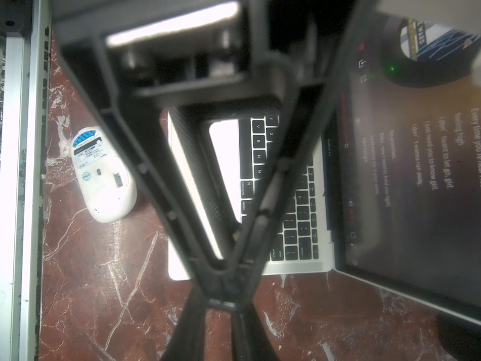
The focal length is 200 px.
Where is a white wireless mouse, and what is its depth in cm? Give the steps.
Pixel: (106, 183)
Endpoints: (82, 129), (121, 217)
Size in the image = √((121 - 82)² + (217 - 129)²) = 96 px
Physical size ≈ 10.9 cm
Distance from the camera = focal length · physical size / size in the image = 200 · 10.9 / 96 = 22.7 cm
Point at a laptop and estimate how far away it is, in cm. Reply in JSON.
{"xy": [405, 182], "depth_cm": 19.6}
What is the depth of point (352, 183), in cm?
24.4
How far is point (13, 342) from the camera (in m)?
0.24
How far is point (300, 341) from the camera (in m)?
0.27
